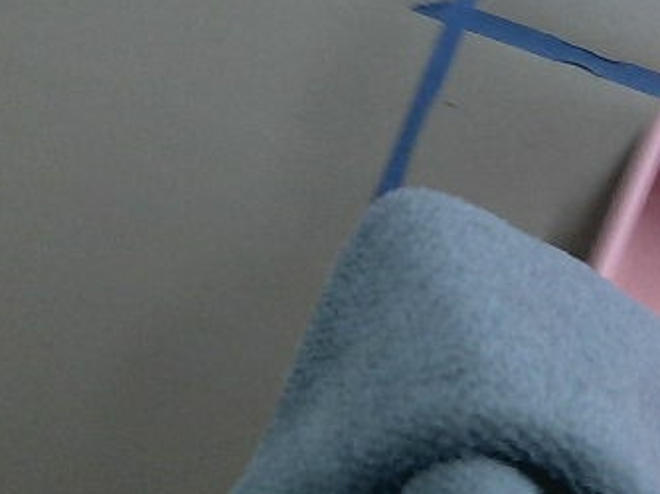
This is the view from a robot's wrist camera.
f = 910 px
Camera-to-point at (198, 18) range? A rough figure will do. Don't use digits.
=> Forty-one centimetres.
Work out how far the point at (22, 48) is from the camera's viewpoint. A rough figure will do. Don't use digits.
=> Forty-two centimetres.
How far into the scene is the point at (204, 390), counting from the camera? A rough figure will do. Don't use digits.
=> Forty centimetres.
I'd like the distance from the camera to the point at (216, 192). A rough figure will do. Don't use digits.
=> Forty centimetres.
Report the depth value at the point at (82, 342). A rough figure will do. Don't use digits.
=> Forty-one centimetres.
